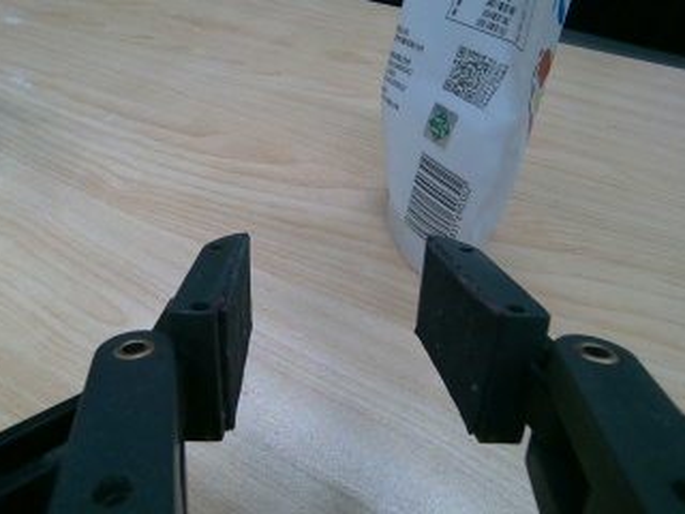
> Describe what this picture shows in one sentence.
Two dark gripper jaws are open over a light wood-grain surface, with a mostly white printed package standing beyond them.
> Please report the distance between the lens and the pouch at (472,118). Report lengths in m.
0.15 m.
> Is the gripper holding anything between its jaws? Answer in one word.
No
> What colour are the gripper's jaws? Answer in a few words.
Black
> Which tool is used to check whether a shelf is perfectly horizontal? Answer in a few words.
A spirit level
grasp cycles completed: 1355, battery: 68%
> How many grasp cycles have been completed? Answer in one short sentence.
1355 grasp cycles have been completed.
